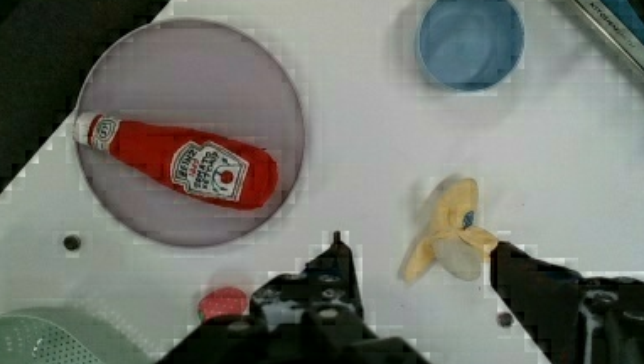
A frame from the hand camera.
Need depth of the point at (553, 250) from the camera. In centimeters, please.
About 60.2 centimeters.

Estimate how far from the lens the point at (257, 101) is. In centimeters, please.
About 57.5 centimeters.

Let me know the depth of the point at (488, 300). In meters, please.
About 0.599 meters.

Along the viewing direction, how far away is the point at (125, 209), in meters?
About 0.567 meters.

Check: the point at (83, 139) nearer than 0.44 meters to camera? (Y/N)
N.

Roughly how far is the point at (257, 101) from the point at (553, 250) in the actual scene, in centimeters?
About 37.9 centimeters.

